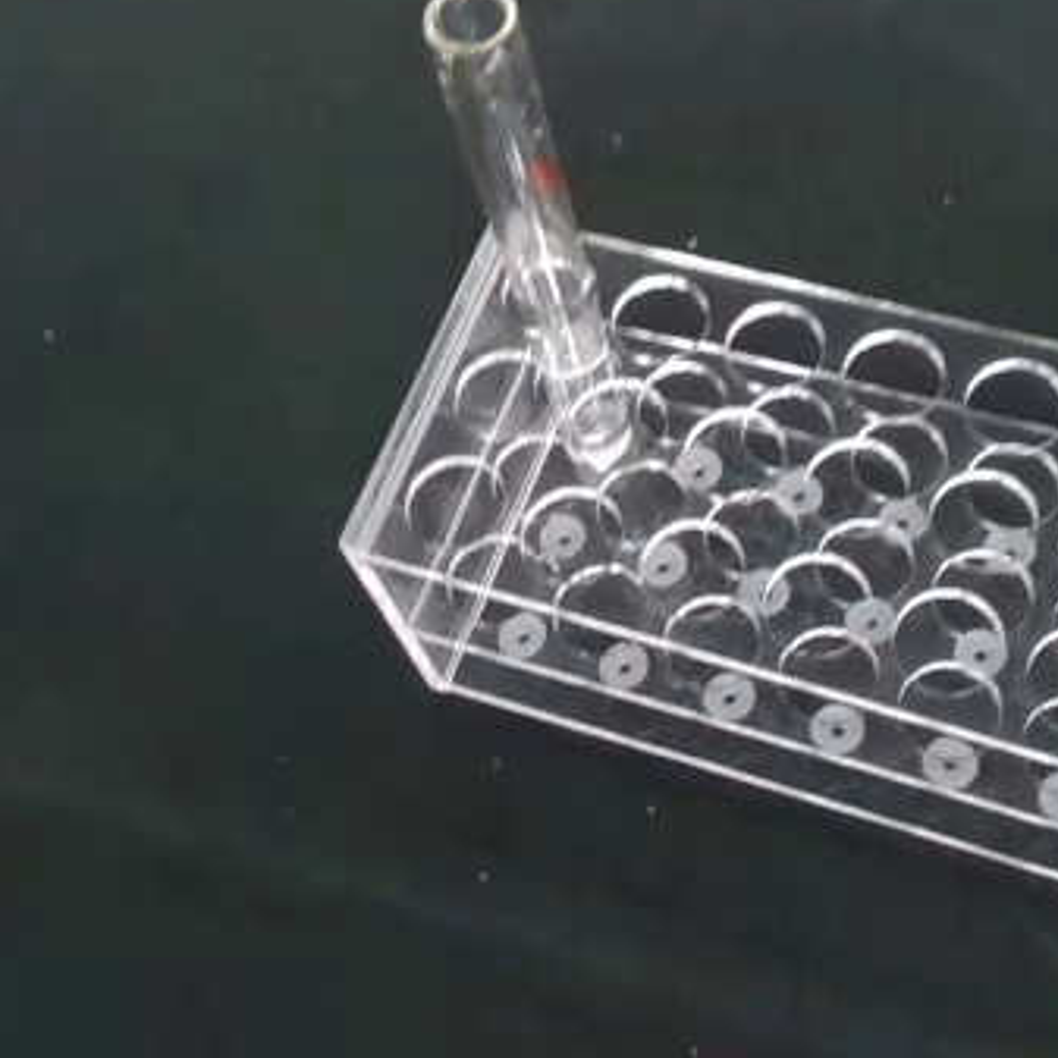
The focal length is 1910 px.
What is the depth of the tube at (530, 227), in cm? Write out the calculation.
Actual size: about 1.5 cm
Endpoints: (496, 238), (571, 216)
Size in the image = sqrt((571 - 496)^2 + (238 - 216)^2) = 78 px
Distance = focal length * actual size / size in the image = 1910 * 1.5 / 78 = 36.7 cm
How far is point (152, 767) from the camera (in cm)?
41.6
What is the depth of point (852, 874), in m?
0.385
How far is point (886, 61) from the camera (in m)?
0.495
